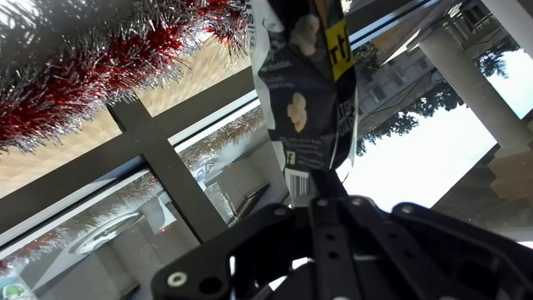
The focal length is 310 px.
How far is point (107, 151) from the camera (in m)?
0.508
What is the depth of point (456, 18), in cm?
345.9
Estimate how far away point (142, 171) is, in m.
0.597
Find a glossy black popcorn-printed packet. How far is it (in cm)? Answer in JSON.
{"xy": [300, 51], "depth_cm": 13.8}
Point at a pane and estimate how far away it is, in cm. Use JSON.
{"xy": [23, 167], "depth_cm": 44.8}
